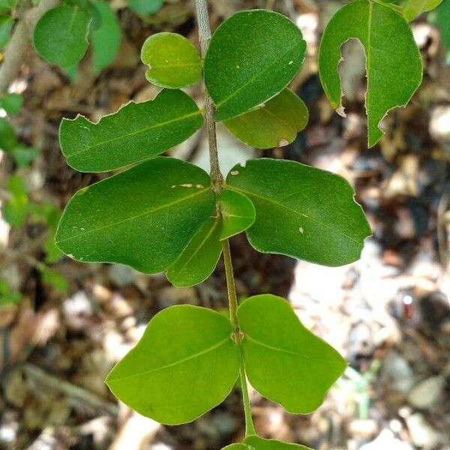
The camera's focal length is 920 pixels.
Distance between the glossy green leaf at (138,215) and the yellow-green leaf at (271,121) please 0.062 metres
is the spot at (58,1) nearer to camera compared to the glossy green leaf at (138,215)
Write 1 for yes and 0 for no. 0
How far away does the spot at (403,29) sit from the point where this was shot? 0.267 metres
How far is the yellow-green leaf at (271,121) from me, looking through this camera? 0.307 metres
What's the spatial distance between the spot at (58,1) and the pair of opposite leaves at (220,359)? 0.160 metres
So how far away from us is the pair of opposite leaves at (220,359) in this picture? 0.280 metres
